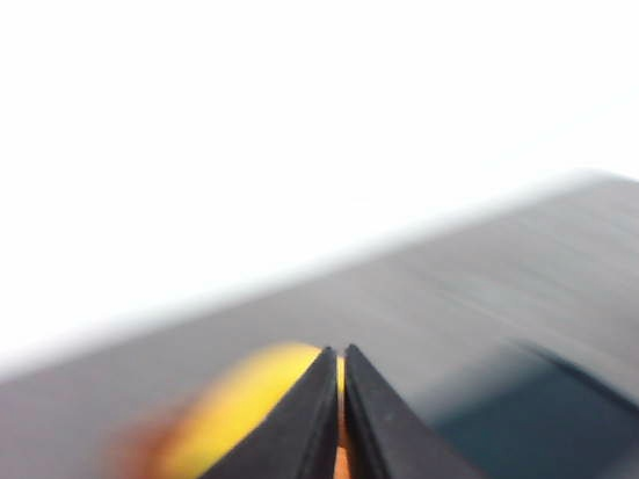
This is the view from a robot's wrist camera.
The spot at pixel x=260, y=159 is how far from the camera (centimeters)? Round it.
74
What distance separates the spot at pixel x=118, y=172 from the spot at pixel x=355, y=300 (centimeters)? Round it.
37
How far is the spot at pixel x=624, y=13 from where the picture was taken (centimeters)? Round it.
95
Let me know the depth of the spot at pixel x=327, y=180. Report lengths in centimeters. Round it.
81
What's the distance to the spot at pixel x=118, y=172 from the camera position (centimeters)? Round it.
66
Let me know the depth of the spot at pixel x=355, y=300. Report lengths in centimeters. Round it.
79
Estimate how far from the lens the spot at pixel x=109, y=65 is. Report lengths in centimeters. Round it.
62
camera to the spot at pixel x=63, y=448 distance pls
Report lengths in centimeters. Round it.
57
